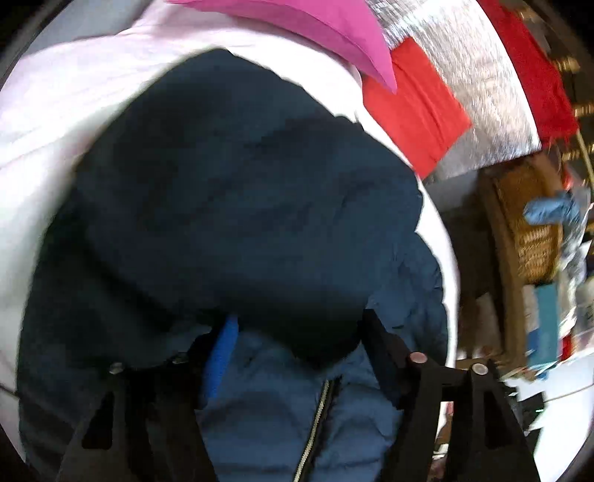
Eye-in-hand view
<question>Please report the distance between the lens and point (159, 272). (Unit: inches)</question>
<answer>3.8 inches.</answer>
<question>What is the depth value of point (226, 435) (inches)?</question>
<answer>4.2 inches.</answer>
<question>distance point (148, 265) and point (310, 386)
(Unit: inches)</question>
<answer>5.9 inches.</answer>
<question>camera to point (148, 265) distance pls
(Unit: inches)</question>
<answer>3.7 inches.</answer>
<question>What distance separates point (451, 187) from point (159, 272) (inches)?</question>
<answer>43.8 inches.</answer>
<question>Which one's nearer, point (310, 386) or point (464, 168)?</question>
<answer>Point (310, 386).</answer>
